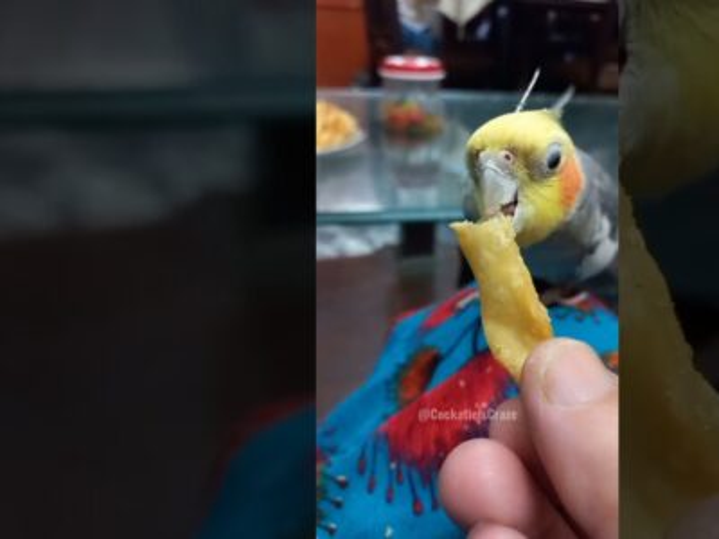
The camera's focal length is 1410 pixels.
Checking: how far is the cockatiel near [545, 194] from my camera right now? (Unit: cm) About 56.7 cm.
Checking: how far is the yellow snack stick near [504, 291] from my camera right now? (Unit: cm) About 53.0 cm.
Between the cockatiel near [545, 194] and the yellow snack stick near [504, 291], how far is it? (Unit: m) About 0.056 m.
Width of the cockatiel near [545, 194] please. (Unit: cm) About 5.4 cm.
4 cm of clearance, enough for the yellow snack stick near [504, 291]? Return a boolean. True
